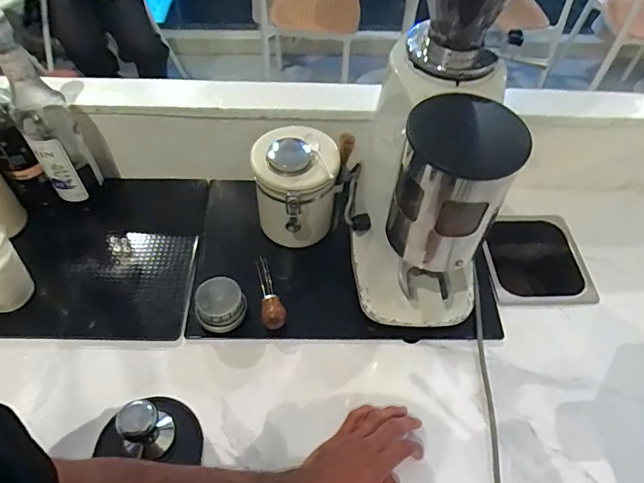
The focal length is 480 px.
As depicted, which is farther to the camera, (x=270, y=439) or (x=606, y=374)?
(x=606, y=374)

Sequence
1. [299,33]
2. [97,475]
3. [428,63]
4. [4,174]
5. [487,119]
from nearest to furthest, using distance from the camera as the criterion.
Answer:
[97,475], [487,119], [428,63], [4,174], [299,33]

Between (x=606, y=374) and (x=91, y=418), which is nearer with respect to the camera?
(x=91, y=418)

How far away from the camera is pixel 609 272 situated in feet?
2.476

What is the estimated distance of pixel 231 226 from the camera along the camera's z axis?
2.667 feet

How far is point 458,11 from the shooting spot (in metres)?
0.502

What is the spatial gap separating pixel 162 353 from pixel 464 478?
40.4cm

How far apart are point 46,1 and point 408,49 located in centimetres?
124.8

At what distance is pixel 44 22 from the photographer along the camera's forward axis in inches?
54.65

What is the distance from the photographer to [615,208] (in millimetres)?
819

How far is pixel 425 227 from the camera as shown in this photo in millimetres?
542

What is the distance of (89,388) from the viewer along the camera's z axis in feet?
1.978

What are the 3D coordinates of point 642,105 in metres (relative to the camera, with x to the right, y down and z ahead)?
(0.514, -0.218, 0.775)

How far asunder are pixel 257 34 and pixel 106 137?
1.489 meters

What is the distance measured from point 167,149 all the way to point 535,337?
0.612m

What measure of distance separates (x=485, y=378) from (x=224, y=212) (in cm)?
47.8

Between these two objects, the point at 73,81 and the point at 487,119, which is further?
the point at 73,81

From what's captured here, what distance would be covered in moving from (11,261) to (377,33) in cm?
169.0

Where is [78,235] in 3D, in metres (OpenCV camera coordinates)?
(-0.389, -0.010, 0.775)

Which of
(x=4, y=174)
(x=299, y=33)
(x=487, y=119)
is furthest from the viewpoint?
(x=299, y=33)

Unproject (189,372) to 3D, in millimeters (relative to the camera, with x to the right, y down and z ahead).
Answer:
(-172, 170, 630)

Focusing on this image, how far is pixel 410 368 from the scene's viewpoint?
65.7cm

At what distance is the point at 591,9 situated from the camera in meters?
2.053
